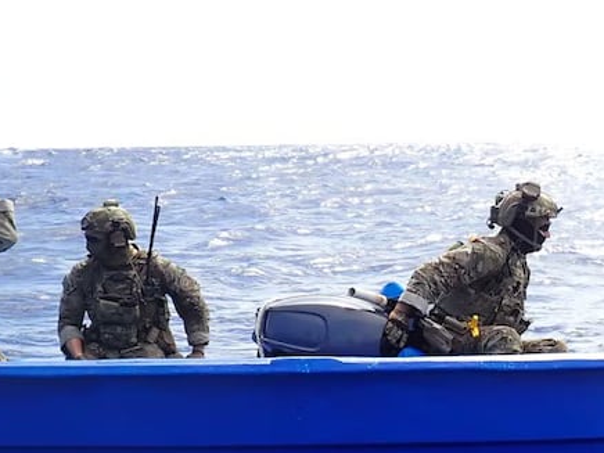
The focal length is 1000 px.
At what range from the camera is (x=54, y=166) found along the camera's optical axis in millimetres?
55243

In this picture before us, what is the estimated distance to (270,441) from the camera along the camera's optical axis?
5014mm

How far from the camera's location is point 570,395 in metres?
4.75

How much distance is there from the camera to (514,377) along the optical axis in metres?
4.71

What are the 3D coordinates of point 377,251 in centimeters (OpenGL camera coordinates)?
(141, -46, -1835)

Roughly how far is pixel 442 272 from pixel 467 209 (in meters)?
21.9

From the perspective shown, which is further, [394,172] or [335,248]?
[394,172]

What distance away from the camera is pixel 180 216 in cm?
2609

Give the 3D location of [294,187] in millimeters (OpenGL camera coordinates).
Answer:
(-197, 1420, -36810)

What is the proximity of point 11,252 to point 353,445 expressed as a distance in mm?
14589

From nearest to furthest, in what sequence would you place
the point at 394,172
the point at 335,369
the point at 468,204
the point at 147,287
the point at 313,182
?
the point at 335,369 → the point at 147,287 → the point at 468,204 → the point at 313,182 → the point at 394,172

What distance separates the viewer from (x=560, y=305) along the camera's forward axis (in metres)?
12.6

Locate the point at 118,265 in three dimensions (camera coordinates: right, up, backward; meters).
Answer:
(-1.11, -0.24, -6.46)

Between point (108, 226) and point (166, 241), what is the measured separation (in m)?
14.3

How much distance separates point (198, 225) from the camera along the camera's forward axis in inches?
938

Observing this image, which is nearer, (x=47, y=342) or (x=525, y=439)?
(x=525, y=439)

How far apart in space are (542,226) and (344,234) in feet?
52.3

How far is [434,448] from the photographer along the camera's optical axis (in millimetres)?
4939

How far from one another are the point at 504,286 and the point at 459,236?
607 inches

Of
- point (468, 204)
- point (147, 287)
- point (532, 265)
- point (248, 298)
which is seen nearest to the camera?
point (147, 287)

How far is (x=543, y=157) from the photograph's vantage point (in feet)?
228

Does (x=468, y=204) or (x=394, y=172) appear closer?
(x=468, y=204)

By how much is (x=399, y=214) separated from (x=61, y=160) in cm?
4496
